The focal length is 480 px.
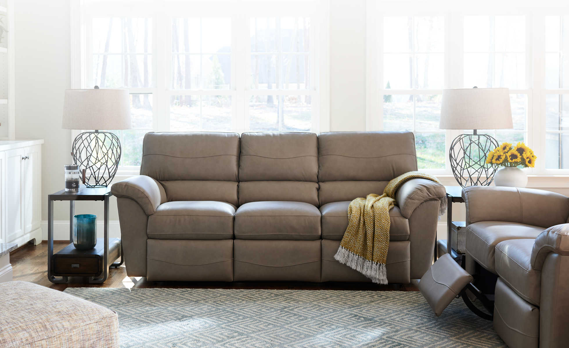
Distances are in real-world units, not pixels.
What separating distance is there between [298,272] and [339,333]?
755 mm

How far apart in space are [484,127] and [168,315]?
2.56m

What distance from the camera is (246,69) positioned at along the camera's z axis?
14.8ft

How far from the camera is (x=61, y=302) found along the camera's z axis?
168 cm

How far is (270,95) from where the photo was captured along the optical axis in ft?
14.9

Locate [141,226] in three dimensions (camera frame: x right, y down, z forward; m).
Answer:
(-0.94, 0.35, 3.15)

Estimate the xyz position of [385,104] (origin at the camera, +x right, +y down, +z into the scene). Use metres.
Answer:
(0.95, -0.65, 4.54)

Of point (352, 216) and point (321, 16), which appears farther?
point (321, 16)

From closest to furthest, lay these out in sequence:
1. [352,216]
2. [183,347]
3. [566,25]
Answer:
[183,347]
[352,216]
[566,25]

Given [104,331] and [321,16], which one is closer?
[104,331]

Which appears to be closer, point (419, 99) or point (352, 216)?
point (352, 216)

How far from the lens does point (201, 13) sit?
4477 millimetres

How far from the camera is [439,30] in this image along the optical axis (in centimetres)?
447

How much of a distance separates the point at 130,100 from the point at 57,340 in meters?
3.37

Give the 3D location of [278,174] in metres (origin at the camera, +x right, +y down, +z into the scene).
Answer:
(-0.05, 0.00, 3.71)

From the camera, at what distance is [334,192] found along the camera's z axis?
144 inches

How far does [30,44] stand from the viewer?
14.4ft

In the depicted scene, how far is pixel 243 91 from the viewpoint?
14.8 ft

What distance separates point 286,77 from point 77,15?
1.98 metres

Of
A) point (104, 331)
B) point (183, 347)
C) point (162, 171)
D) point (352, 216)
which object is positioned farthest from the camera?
point (162, 171)

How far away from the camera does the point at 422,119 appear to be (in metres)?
4.55

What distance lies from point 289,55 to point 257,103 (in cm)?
54

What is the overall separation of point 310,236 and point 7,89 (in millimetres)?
3123
